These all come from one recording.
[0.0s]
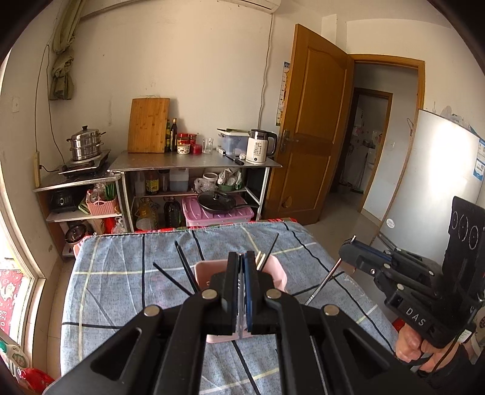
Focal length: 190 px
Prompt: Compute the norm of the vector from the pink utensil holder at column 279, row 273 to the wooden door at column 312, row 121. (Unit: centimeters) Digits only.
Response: 148

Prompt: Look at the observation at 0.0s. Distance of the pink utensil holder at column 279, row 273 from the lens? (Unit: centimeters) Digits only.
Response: 32

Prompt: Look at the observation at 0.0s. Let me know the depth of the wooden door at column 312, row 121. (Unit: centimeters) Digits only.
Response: 139

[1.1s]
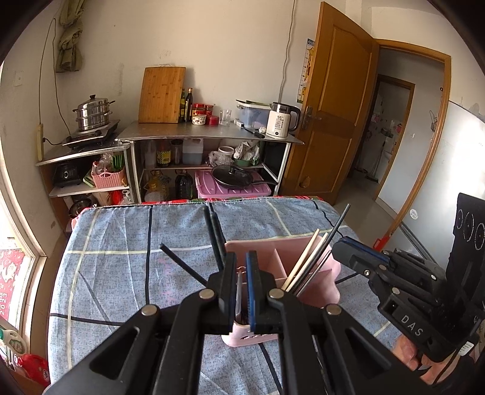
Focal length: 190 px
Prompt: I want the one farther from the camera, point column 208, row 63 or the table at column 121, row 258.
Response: point column 208, row 63

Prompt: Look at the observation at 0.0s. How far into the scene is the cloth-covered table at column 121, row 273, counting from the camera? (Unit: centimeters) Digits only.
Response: 39

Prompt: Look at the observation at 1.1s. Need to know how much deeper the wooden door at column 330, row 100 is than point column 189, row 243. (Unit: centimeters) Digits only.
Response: 78

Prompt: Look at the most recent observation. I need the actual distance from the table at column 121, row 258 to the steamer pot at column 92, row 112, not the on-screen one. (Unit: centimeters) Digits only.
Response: 105

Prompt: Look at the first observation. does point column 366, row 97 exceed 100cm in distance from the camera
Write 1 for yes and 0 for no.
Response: 1

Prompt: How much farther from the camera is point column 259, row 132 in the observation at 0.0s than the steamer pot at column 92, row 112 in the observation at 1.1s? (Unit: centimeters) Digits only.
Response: 45

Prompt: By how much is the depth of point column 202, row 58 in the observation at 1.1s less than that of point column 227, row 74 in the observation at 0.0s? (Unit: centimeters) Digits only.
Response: 24

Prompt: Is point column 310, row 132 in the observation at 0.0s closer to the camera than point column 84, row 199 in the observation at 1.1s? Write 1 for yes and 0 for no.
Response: 0

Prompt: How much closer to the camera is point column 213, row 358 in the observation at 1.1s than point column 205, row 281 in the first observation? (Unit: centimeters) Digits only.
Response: 10

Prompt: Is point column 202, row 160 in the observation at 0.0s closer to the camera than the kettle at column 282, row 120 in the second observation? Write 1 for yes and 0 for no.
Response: 0

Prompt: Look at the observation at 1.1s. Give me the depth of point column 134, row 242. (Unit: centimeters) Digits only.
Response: 36

